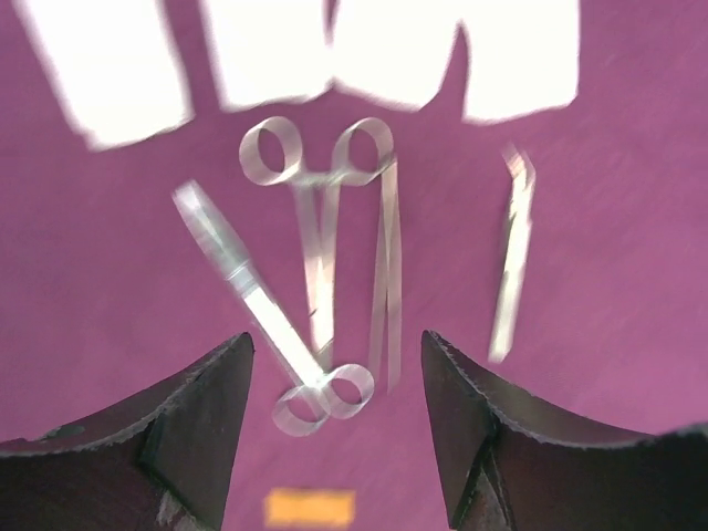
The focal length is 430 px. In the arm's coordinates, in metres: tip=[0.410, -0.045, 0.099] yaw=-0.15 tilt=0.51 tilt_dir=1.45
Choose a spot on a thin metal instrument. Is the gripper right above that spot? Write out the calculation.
Thin metal instrument: at (522, 172)
Where the gripper would land: (345, 263)
Gap right in the picture ≈ 0.087 m
Gap up in the picture ≈ 0.049 m
Picture right, in the arm's axes = (cos(yaw), sin(yaw)) = (cos(-0.15), sin(-0.15)) = (0.989, -0.149)
Picture up, in the arm's axes = (-sin(yaw), cos(yaw)) = (0.149, 0.989)
Move = gap right · picture right + gap up · picture up = 0.087 · (0.989, -0.149) + 0.049 · (0.149, 0.989) = (0.093, 0.035) m
New position = tip + move = (0.410, -0.045) + (0.093, 0.035) = (0.503, -0.010) m
Distance to move = √(0.093² + 0.035²) = 0.099 m
Lined up (within 0.02 m)? 0.099 ≥ 0.02, so no
